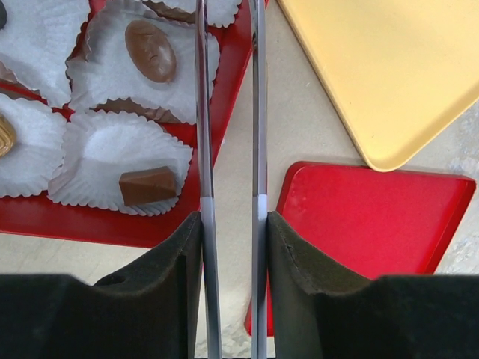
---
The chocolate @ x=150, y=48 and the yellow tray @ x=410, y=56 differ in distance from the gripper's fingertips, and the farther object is the yellow tray.
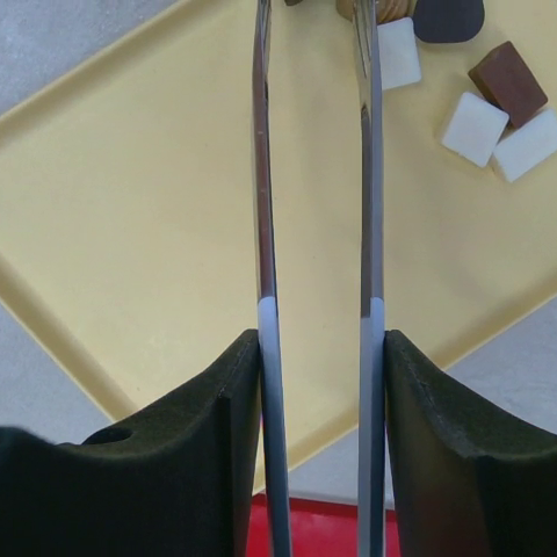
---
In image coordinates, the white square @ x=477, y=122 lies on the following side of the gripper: right.
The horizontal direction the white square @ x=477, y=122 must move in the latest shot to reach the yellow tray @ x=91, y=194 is left.
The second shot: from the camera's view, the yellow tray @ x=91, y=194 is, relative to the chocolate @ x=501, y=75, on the left.
